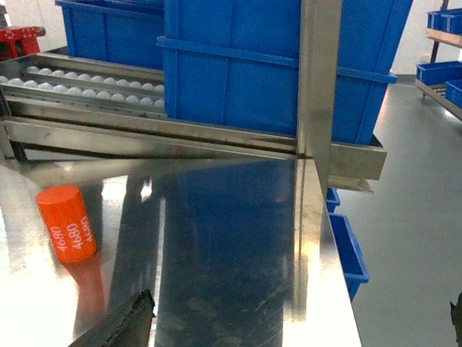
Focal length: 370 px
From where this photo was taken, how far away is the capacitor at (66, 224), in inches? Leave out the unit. 16.7
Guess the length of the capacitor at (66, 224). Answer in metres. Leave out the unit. 0.094
